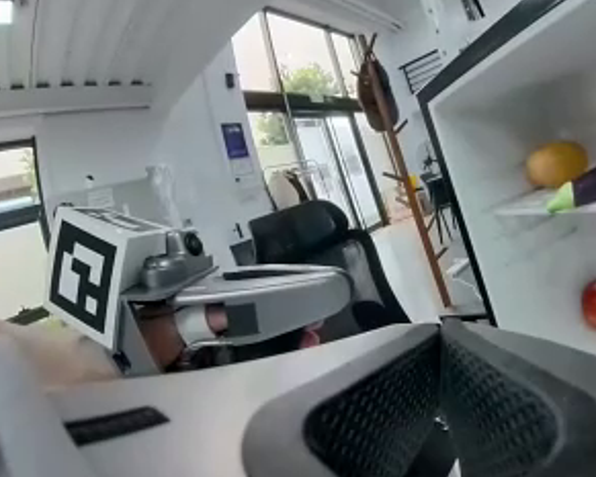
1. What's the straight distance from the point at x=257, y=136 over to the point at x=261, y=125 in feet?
About 0.6 feet.
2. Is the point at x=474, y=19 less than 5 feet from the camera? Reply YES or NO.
YES.
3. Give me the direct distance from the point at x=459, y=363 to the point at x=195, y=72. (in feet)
About 10.4 feet.
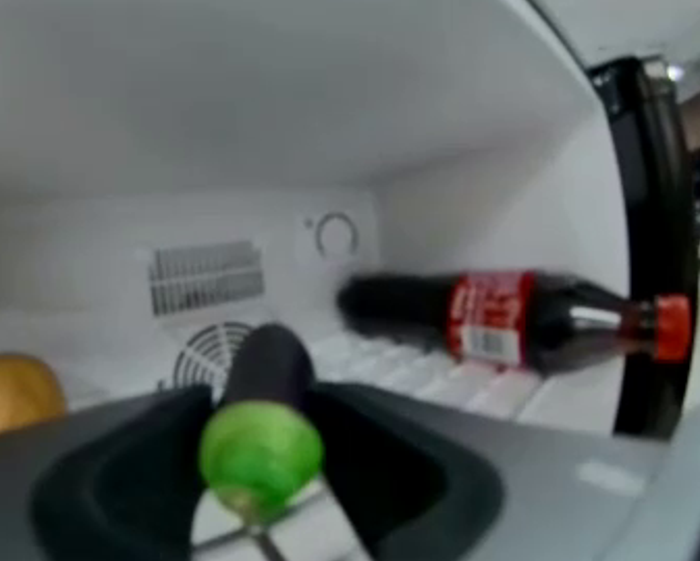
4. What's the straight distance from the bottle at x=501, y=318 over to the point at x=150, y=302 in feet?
About 0.7 feet.
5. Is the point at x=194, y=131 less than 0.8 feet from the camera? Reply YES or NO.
YES.
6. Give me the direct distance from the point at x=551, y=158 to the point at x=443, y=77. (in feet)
About 0.4 feet.
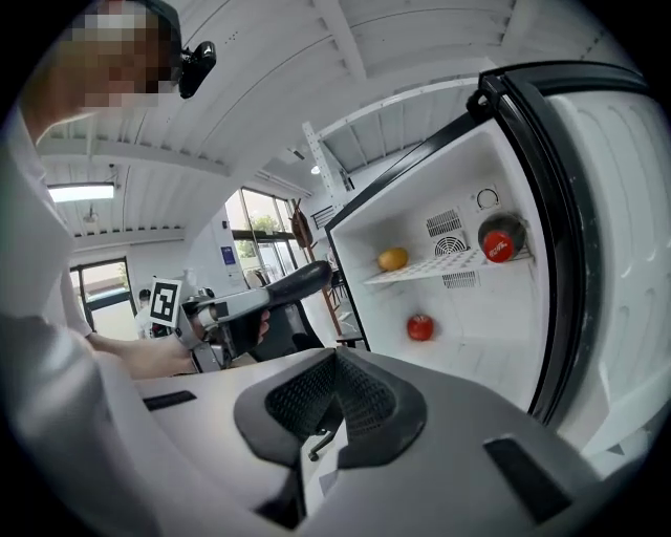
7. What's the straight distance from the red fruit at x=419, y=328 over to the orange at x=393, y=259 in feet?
About 0.7 feet.
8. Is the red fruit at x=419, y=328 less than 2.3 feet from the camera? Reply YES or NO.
YES.
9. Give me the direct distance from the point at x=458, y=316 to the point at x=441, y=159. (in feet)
About 1.3 feet.
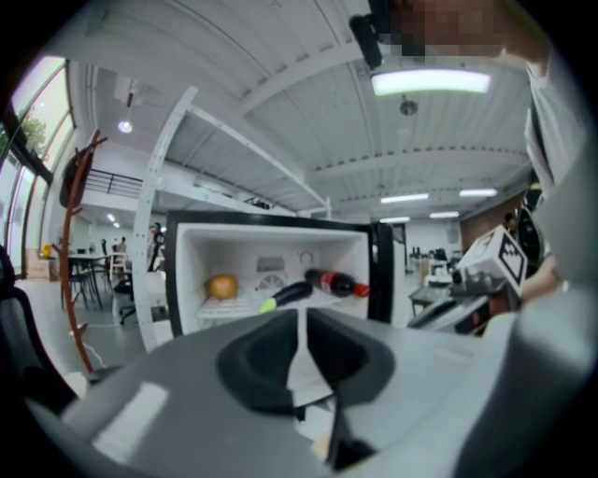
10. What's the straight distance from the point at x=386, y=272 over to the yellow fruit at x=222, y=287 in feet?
About 1.2 feet.
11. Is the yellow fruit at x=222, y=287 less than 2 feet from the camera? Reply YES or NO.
YES.
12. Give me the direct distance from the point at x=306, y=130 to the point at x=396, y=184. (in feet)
About 8.9 feet.
